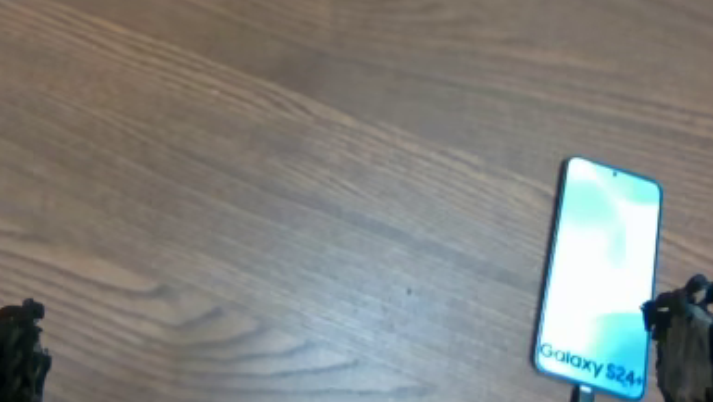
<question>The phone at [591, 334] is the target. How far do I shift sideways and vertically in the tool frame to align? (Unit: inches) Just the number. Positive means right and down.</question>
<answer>[6.9, 9.0]</answer>
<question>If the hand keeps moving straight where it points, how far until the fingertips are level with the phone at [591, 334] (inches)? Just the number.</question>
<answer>9.1</answer>
